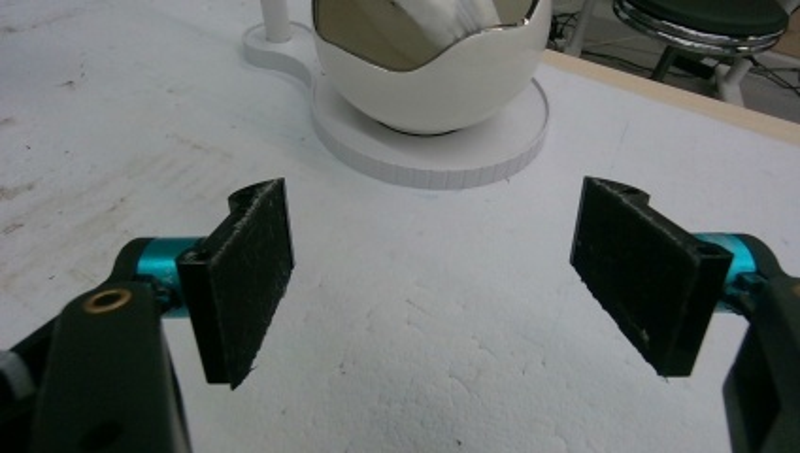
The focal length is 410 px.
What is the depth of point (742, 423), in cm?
6.7
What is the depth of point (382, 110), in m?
0.226
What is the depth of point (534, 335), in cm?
18.5
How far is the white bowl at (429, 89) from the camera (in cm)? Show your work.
Real size: about 11.4 cm
Opposite edges: (323, 67), (534, 67)
Apparent size = 534 - 323 = 211 px
Depth = focal length * real size / apparent size = 410 * 11.4 / 211 = 22.2 cm
